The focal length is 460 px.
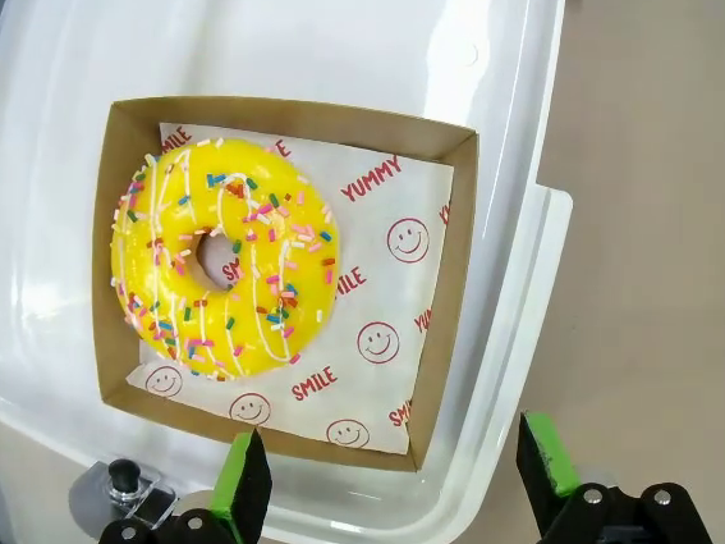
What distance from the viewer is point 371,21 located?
17.6cm

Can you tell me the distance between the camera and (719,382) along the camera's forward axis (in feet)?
0.63

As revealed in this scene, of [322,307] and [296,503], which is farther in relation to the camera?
[296,503]

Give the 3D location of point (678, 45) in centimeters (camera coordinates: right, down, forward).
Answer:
(15.1, -11.2, 16.8)

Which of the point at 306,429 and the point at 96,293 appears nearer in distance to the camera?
the point at 96,293

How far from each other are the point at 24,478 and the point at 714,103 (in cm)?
47.8

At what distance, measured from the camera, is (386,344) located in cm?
19.2

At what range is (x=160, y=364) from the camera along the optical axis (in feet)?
0.67

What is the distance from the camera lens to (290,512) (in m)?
0.19

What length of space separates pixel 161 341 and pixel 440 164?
0.425 feet

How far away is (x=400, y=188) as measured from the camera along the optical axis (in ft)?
0.60

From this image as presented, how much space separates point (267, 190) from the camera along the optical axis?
156mm

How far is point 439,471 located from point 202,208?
0.476 feet

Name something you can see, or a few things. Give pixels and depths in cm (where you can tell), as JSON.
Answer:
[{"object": "box", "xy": [436, 234], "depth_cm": 18.4}, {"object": "yellow donut", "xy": [224, 277]}]

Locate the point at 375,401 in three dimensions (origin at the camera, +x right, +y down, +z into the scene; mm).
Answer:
(5, 56, 194)

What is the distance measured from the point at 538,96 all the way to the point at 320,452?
0.541 feet

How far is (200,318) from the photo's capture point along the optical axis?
164mm
